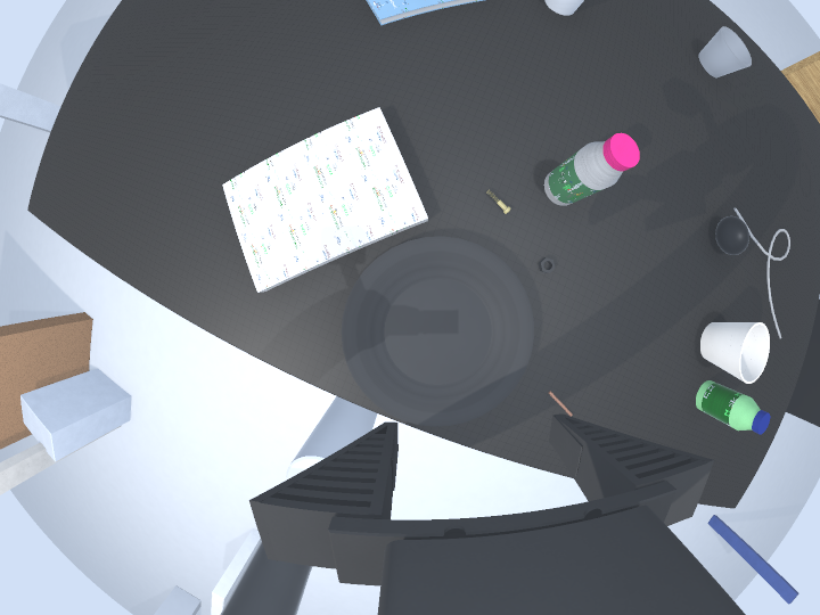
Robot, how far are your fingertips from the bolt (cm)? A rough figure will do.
28

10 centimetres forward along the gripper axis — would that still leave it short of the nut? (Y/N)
Y

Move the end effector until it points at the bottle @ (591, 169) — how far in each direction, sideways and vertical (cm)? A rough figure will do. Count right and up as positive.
+13, +16

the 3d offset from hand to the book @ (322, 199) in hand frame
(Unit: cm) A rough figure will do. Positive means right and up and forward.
-13, +15, +23

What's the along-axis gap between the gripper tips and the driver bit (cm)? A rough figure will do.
24

